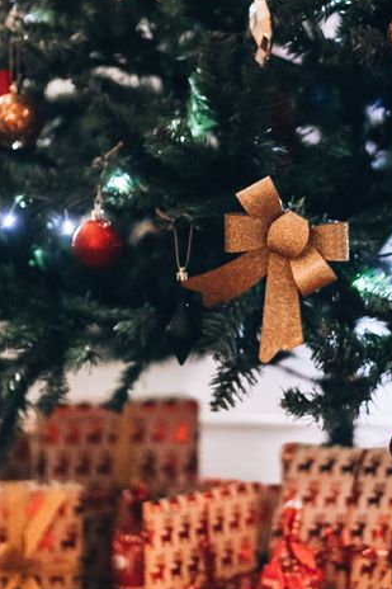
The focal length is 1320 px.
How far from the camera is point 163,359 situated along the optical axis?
4.99 feet

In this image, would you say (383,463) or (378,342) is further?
(383,463)

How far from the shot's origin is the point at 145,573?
156 centimetres

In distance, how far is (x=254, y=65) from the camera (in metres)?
1.31

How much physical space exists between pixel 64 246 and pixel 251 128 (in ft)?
0.90

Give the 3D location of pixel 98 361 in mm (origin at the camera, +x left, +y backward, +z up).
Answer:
(105, -1432, -71)

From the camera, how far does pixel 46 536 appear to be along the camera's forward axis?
5.37 ft

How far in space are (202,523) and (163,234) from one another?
351 millimetres

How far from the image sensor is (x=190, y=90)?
1.38 meters

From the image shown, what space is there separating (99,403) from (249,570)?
1.20 ft

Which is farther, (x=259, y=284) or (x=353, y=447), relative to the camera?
(x=353, y=447)

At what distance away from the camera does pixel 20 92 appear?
57.6 inches

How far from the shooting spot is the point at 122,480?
1763 millimetres

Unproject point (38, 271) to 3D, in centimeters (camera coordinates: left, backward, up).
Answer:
(18, -149, 3)

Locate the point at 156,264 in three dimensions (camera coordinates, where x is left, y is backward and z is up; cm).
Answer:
(4, -150, 3)

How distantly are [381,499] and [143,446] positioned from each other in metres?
0.34

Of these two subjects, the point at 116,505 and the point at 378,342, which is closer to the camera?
the point at 378,342

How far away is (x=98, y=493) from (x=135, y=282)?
1.20 feet

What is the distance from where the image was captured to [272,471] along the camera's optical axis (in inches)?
91.6

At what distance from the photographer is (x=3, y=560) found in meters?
1.62

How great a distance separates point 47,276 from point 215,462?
944mm
